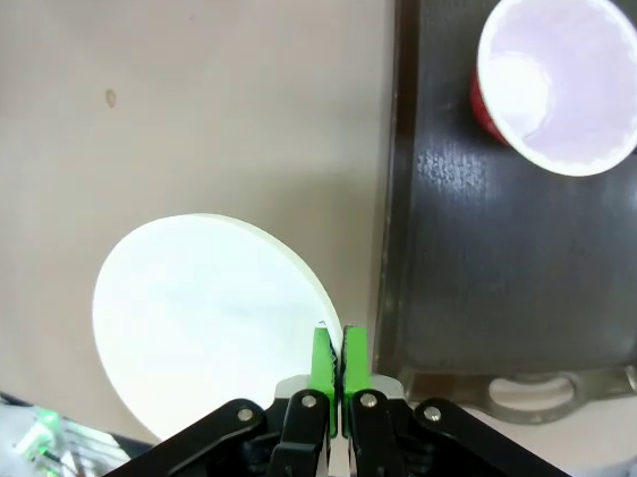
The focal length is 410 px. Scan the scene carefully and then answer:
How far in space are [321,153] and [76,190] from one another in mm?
227

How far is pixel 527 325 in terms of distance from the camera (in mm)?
309

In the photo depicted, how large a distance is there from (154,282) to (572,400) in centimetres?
35.3

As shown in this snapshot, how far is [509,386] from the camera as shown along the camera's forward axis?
1.049 ft

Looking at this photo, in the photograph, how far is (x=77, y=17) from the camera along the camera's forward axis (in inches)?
11.61

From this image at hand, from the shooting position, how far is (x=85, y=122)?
0.316 metres

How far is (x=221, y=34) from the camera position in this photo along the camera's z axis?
0.943 feet

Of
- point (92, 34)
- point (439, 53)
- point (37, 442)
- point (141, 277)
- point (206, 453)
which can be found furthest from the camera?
point (37, 442)

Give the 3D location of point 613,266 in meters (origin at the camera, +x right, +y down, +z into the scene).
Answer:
(0.253, 0.025, 0.289)

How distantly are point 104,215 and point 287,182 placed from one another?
0.170 metres

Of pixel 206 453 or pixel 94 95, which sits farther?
pixel 94 95

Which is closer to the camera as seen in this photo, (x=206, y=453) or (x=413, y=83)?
(x=206, y=453)

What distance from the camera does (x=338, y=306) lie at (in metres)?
0.326

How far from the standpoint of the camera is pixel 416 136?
286 millimetres

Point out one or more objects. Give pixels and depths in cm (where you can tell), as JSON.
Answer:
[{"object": "red cup", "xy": [562, 76]}, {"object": "white bowl", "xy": [211, 320], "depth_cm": 15.5}]

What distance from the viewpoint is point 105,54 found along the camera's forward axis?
11.81 inches

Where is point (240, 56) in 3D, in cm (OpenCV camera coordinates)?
(-6.0, -13.9, 29.0)

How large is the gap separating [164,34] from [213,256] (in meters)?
0.244
